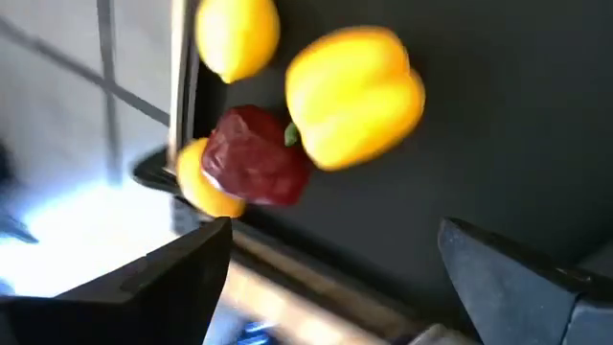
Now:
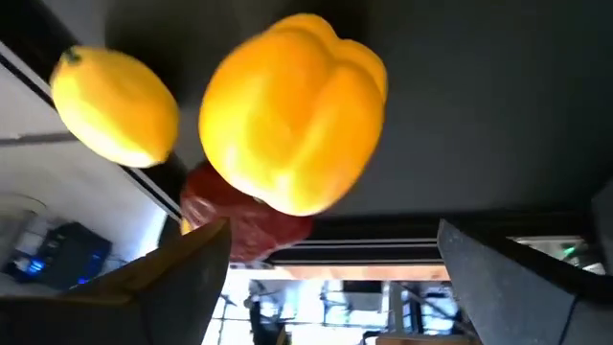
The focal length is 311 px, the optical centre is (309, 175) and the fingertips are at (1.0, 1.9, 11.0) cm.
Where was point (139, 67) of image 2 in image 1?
[273, 10]
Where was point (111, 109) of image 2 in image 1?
[244, 21]
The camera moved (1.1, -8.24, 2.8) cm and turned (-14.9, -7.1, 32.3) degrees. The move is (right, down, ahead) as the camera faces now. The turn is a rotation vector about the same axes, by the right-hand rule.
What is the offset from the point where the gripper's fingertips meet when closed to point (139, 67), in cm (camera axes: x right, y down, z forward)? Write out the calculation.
In image 1: (273, 10)
Lens distortion: small
With the camera's turn undone = (273, 10) rotated by (14.9, 7.1, -32.3) degrees = (188, -57)
Disparity in y = -57 − 67 = -124 px
Pixels from centre = -57 − 175 = -232 px
Depth = (focal length × move down − pixels from centre × move ahead) ÷ disparity = (311 × (-8.24) − (-232) × 2.8) ÷ (-124) = (-2562.64 − (-649.6)) ÷ (-124) = -1913.04 ÷ (-124) = 15.4 cm
Right of the camera = (x − centre x) × depth ÷ focal length = (139 − 309) × 15.4 ÷ 311 = -8.4 cm
Down from the camera = (y − centre y) × depth ÷ focal length = (67 − 175) × 15.4 ÷ 311 = -5.3 cm
Offset = (right, down, depth) − fingertips = (-8.4, -5.3, 15.4) − (1.0, 1.9, 11.0) = (-9.4, -7.2, 4.4) cm
If I closed now, would that point be between the fingertips? no
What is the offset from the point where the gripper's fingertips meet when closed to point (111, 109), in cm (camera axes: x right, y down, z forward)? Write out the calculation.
In image 1: (244, 21)
Lens distortion: small
With the camera's turn undone = (244, 21) rotated by (14.9, 7.1, -32.3) degrees = (170, -24)
Disparity in y = -24 − 109 = -133 px
Pixels from centre = -24 − 175 = -199 px
Depth = (focal length × move down − pixels from centre × move ahead) ÷ disparity = (311 × (-8.24) − (-199) × 2.8) ÷ (-133) = (-2562.64 − (-557.2)) ÷ (-133) = -2005.44 ÷ (-133) = 15.1 cm
Right of the camera = (x − centre x) × depth ÷ focal length = (111 − 309) × 15.1 ÷ 311 = -9.6 cm
Down from the camera = (y − centre y) × depth ÷ focal length = (109 − 175) × 15.1 ÷ 311 = -3.2 cm
Offset = (right, down, depth) − fingertips = (-9.6, -3.2, 15.1) − (1.0, 1.9, 11.0) = (-10.6, -5.1, 4.1) cm
If I closed now, would that point be between the fingertips? no
